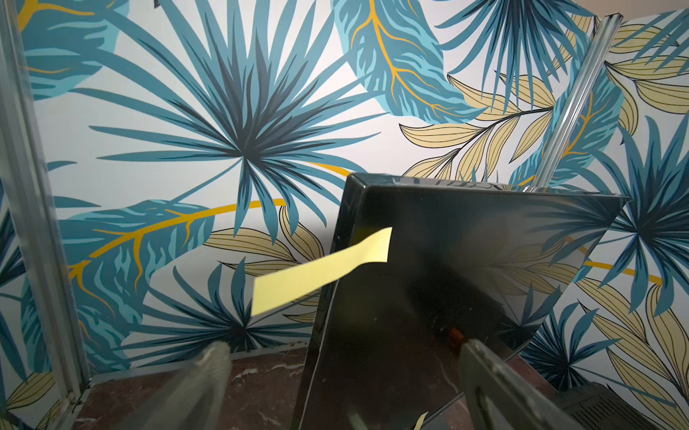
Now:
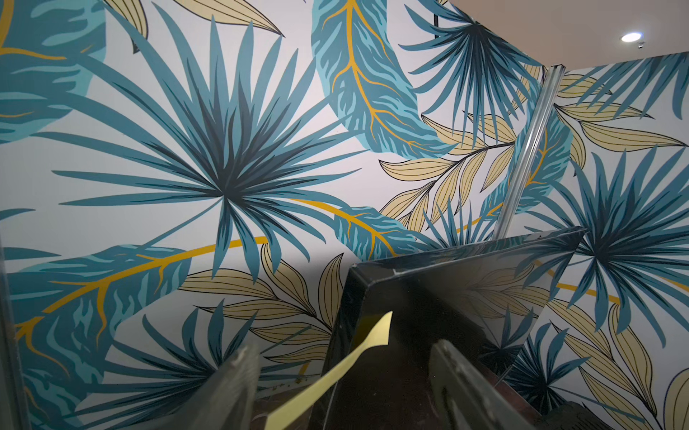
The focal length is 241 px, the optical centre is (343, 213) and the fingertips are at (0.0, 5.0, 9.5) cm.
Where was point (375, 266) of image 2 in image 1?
[374, 175]
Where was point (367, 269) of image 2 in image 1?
[365, 175]
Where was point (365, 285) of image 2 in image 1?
[361, 187]
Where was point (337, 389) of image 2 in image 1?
[334, 311]
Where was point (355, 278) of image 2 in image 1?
[352, 186]
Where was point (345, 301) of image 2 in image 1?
[342, 210]
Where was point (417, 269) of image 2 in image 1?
[422, 186]
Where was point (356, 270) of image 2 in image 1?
[353, 175]
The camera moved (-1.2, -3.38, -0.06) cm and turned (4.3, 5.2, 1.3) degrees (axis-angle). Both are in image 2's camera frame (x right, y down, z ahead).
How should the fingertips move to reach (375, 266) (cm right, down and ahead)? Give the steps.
In image 1: (374, 175)
Lens distortion: small, but non-square pixels can throw off triangulation
Depth ≈ 12.2 cm
Right of the camera ≈ 1.6 cm
Down from the camera ≈ 2.5 cm
From the fingertips = (right, down, depth) − fingertips = (1.6, 2.5, 12.2) − (0.0, 5.0, 9.5) = (1.6, -2.5, 2.7) cm
If I closed now, would that point be between the fingertips? no
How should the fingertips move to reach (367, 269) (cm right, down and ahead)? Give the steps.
In image 1: (365, 175)
Lens distortion: small, but non-square pixels can throw off triangulation
Depth ≈ 11.9 cm
Right of the camera ≈ 1.2 cm
Down from the camera ≈ 2.6 cm
From the fingertips = (right, down, depth) − fingertips = (1.2, 2.6, 11.9) − (0.0, 5.0, 9.5) = (1.2, -2.4, 2.4) cm
If I closed now, would that point be between the fingertips? no
